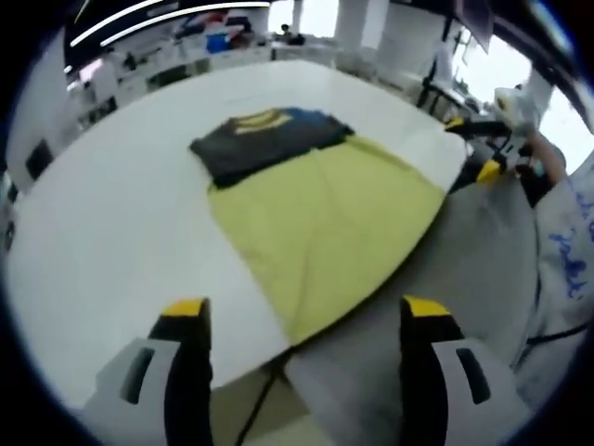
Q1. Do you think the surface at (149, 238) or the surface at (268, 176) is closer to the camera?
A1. the surface at (149, 238)

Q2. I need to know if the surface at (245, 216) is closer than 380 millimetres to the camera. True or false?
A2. true

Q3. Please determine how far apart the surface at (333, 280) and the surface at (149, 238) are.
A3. 254 millimetres

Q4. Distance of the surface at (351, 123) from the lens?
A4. 453 millimetres

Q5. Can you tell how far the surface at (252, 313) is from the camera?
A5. 183 millimetres

